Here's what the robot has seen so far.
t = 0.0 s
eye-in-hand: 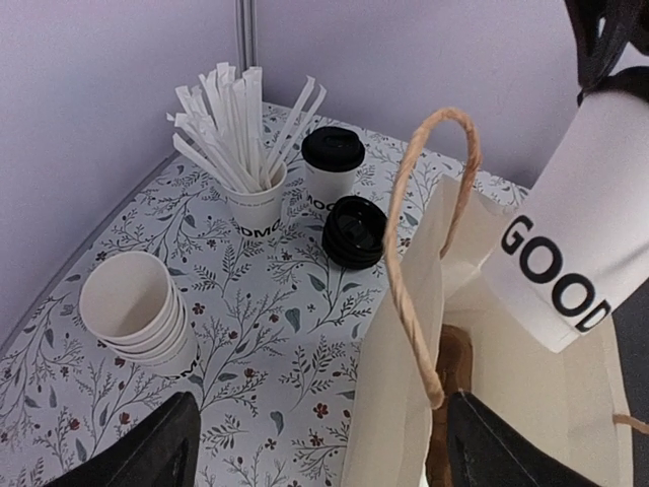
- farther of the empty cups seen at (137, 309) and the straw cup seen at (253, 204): The straw cup
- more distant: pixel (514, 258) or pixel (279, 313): Pixel (279, 313)
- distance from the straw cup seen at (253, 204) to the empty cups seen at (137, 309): 18.9 cm
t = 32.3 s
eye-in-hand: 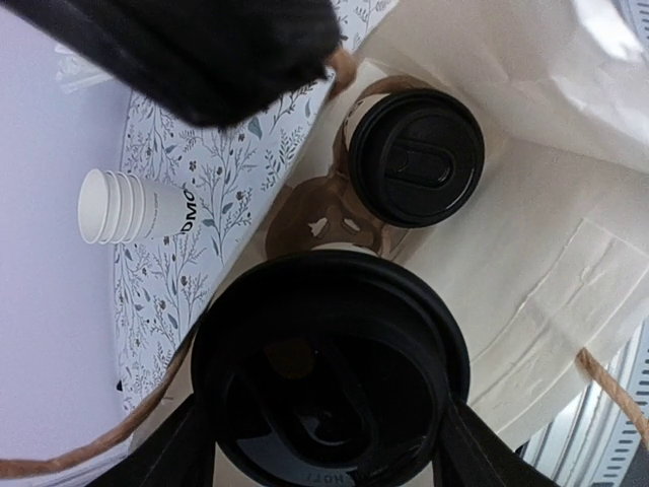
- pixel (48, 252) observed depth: 49.7 cm
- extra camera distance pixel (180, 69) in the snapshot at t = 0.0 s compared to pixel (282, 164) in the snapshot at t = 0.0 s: 11.5 cm
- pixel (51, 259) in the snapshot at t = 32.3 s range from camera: 50.2 cm
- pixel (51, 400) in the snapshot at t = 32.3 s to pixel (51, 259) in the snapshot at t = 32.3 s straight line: 28.4 cm
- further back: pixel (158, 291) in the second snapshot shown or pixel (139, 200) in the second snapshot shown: Pixel (158, 291) in the second snapshot shown
